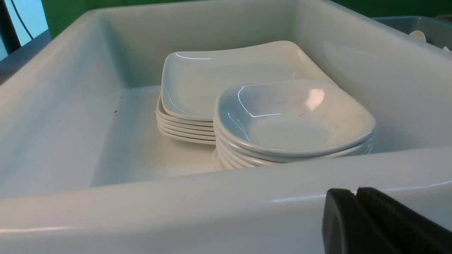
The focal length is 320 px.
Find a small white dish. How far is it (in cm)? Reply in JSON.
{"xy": [297, 118], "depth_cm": 29.4}
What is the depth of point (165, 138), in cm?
44.6
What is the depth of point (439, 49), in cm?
30.8
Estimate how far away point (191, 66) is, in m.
0.521
